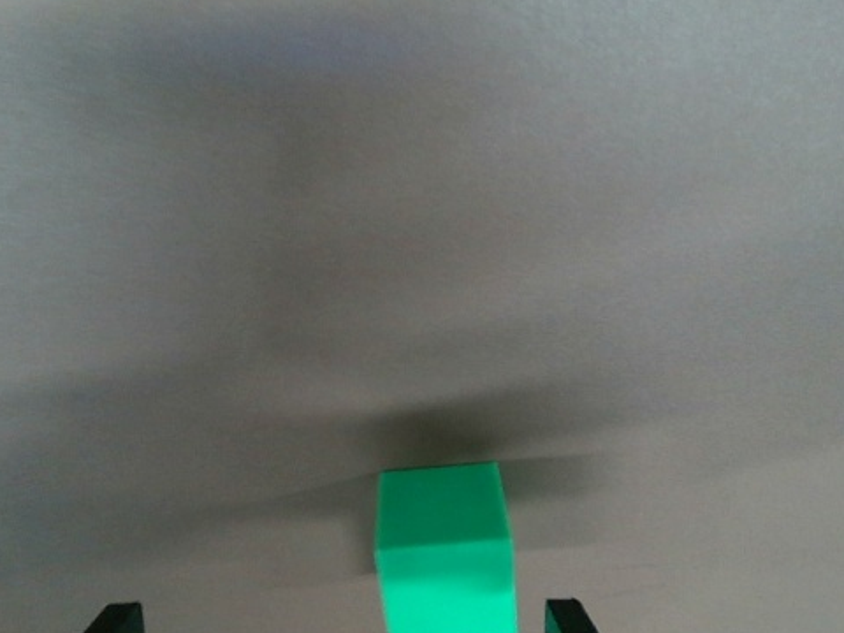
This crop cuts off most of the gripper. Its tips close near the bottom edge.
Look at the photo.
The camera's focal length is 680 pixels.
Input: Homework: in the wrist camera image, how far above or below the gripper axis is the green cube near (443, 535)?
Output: up 1.1 cm
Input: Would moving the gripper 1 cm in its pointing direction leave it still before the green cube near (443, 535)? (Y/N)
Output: Y
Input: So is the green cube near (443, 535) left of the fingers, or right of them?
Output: right
